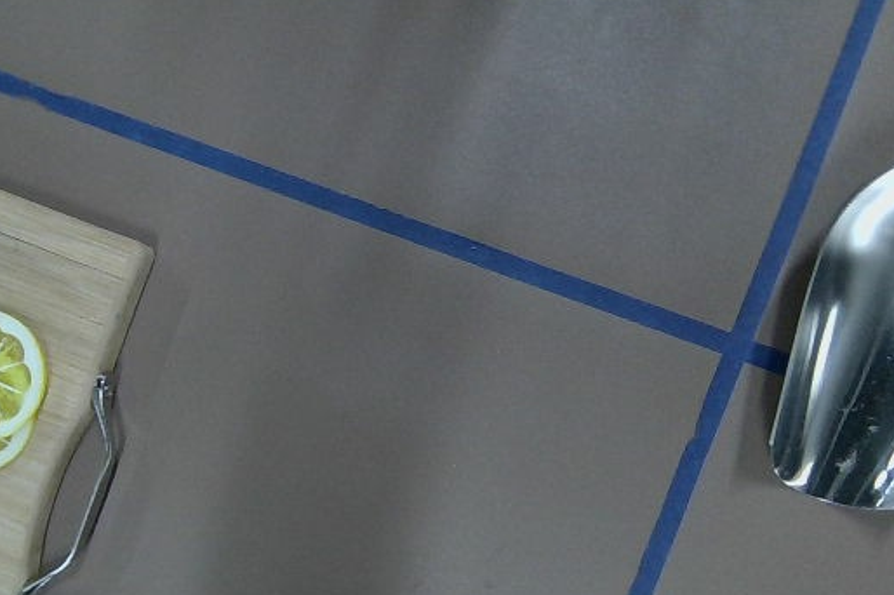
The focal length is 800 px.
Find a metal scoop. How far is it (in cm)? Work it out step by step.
Pixel: (849, 437)
Opposite edges: (848, 204), (848, 505)
Size in the image = 505 − 204 = 301 px
Actual size ≈ 12.2 cm
Depth = focal length × actual size ÷ size in the image = 800 × 12.2 ÷ 301 = 32.4 cm
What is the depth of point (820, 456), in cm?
33.0
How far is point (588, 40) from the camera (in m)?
0.35
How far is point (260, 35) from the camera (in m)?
0.37
